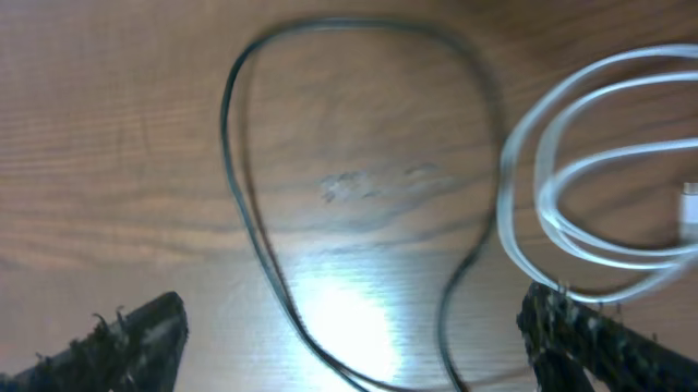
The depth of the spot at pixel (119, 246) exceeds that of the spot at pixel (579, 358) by 0.20 m.
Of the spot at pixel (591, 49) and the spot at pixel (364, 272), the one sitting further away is the spot at pixel (364, 272).
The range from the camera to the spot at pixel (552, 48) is 0.19 m.
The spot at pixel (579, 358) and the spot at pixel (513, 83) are 0.16 m apart.
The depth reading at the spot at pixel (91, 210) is 0.28 m.
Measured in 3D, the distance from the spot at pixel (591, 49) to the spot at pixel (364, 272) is 0.18 m.
